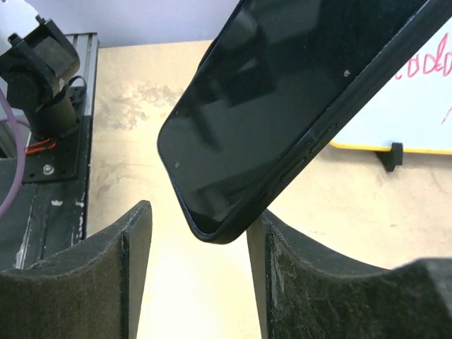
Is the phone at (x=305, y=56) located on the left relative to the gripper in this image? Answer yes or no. no
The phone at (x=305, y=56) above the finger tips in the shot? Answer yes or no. yes
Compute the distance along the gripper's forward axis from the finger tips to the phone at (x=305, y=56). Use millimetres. approximately 12mm
